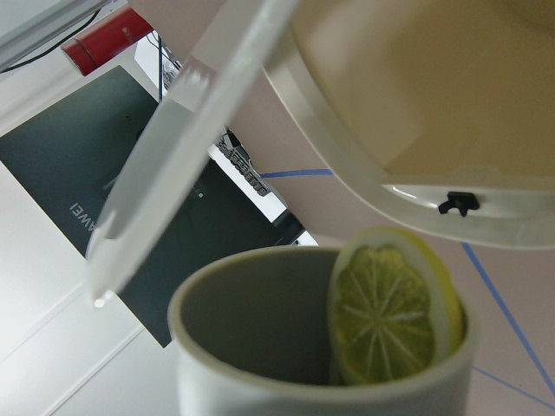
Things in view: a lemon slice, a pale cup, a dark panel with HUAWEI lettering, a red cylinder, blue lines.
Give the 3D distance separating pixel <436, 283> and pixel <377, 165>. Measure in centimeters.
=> Roughly 8.2 centimeters
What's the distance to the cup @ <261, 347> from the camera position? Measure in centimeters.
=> Roughly 15.2 centimeters
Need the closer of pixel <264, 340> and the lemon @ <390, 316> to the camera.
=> The lemon @ <390, 316>
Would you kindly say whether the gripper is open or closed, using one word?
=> Open
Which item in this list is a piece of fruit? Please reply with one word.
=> Lemon
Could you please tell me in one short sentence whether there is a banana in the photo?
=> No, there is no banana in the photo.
